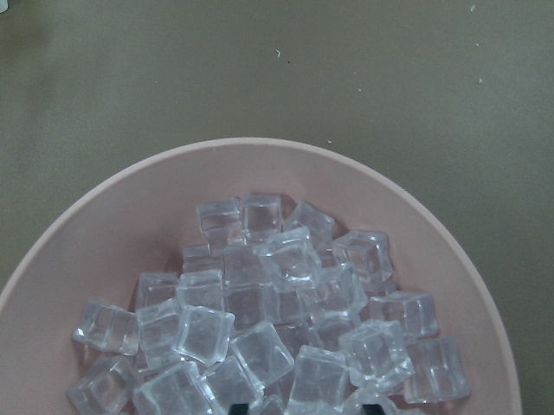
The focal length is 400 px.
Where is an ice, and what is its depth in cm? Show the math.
Position in the image: (108, 328)
Edges: (81, 319), (138, 338)
Size in the image = √((138 − 81)² + (338 − 319)²) = 60 px
True size ≈ 2.9 cm
Depth = focal length × true size / size in the image = 400 × 2.9 / 60 = 19.3 cm
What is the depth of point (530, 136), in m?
0.288
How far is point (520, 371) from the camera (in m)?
0.237
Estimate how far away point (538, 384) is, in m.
0.234
